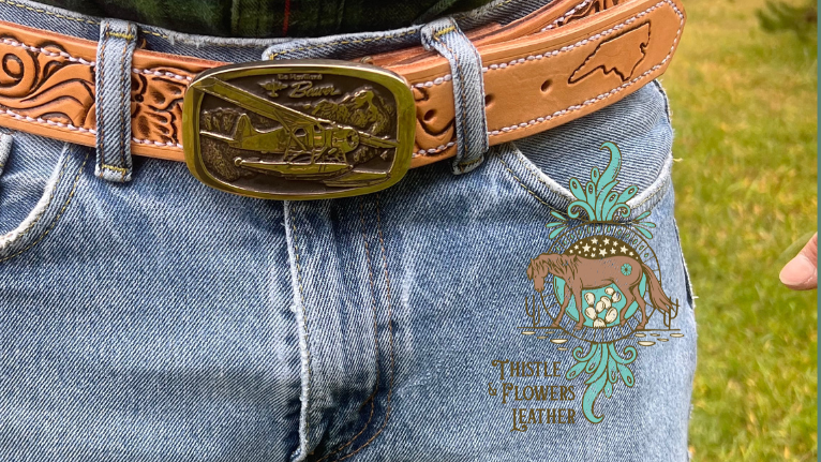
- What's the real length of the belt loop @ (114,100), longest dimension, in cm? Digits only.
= 6.5
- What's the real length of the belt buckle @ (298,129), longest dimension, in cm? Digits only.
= 9.3
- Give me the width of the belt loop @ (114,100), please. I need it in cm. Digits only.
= 1.5
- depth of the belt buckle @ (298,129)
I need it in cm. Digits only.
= 61.0
